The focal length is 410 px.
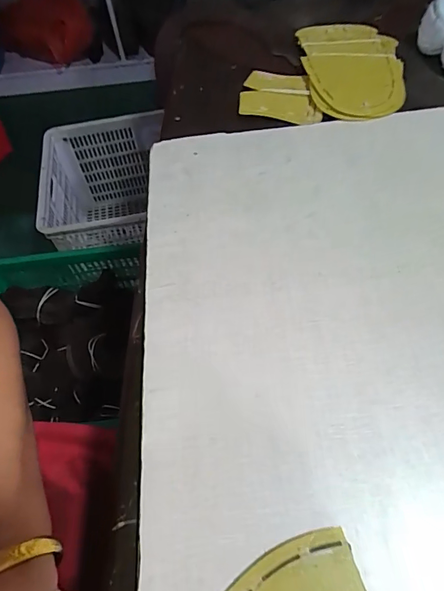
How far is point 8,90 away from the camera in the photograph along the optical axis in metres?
2.017

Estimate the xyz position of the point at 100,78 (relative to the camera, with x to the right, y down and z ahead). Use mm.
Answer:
(-582, -1046, 1973)

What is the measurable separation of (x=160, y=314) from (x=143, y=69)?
2.037 m

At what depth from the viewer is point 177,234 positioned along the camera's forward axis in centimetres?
33.2

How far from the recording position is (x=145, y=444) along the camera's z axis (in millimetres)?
239

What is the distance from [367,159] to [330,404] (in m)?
0.229

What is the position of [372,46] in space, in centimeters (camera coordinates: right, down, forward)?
(17.0, -28.3, 46.5)

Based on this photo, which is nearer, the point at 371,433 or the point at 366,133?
the point at 371,433

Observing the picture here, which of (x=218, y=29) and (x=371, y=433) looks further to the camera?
(x=218, y=29)

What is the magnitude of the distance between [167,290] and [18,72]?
87.13 inches

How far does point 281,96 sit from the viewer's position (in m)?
0.430

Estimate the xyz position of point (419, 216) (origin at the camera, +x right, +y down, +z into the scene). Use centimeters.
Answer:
(15.6, -6.3, 32.4)

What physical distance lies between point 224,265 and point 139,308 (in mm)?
72

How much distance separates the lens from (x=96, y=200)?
1448 mm

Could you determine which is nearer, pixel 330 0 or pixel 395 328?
pixel 395 328

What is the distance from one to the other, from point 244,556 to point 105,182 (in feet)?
4.444

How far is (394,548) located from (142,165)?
52.99 inches

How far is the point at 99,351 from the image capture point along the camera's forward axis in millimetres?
865

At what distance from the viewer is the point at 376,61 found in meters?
0.445

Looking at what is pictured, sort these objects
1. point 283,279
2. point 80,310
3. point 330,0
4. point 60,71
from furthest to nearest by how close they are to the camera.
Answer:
point 60,71, point 80,310, point 330,0, point 283,279

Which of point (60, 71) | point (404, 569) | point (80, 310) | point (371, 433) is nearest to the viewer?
point (404, 569)

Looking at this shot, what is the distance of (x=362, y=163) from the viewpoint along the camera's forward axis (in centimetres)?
36.1

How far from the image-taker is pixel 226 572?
0.203 m
